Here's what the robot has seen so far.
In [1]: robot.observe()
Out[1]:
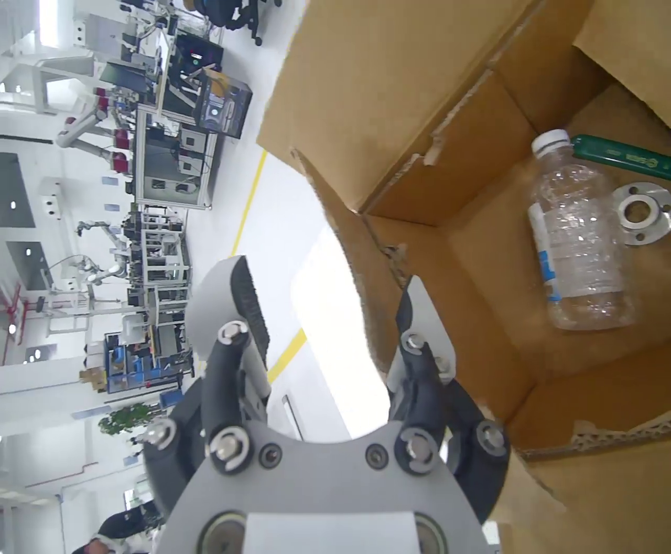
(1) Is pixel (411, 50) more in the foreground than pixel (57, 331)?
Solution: Yes
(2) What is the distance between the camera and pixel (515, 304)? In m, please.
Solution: Around 0.29 m.
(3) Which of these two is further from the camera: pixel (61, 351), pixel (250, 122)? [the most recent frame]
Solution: Pixel (61, 351) is the more distant one.
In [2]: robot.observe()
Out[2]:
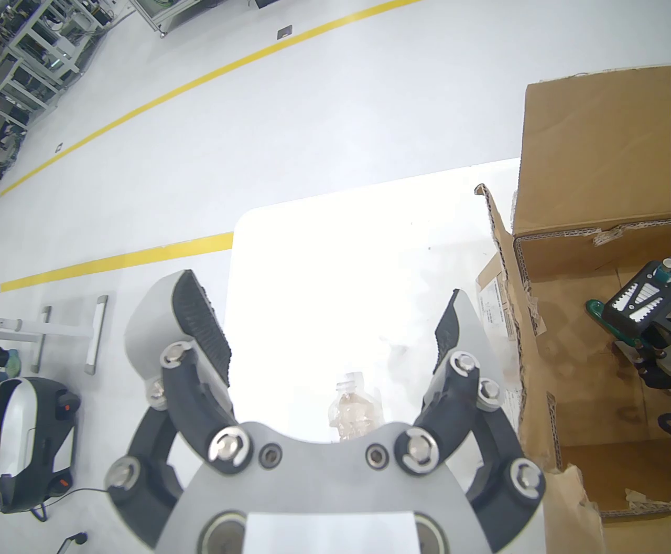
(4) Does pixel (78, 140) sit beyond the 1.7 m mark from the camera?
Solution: Yes
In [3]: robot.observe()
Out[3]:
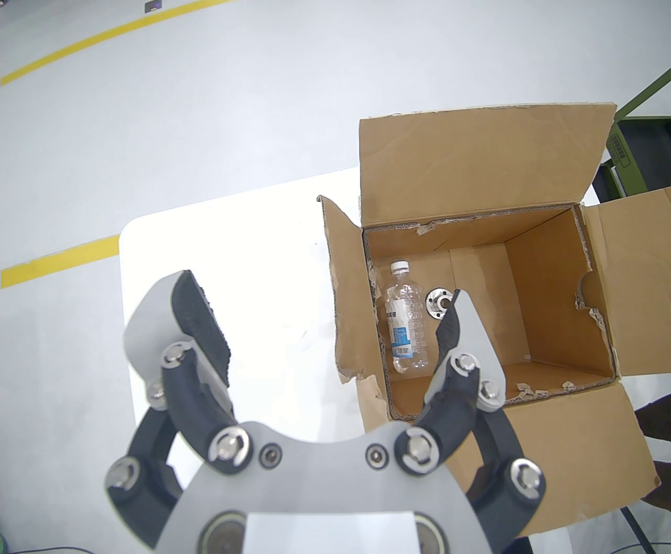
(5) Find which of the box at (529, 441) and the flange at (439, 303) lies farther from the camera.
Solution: The flange is further away.
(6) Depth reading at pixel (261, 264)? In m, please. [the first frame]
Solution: Roughly 2.23 m.
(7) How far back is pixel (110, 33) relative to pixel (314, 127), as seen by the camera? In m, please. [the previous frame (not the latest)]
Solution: Roughly 1.54 m farther from the camera.
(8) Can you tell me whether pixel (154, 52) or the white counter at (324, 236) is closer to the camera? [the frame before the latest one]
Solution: It looks like the white counter at (324, 236) is nearer.
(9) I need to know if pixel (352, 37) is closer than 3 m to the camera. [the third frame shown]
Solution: Yes
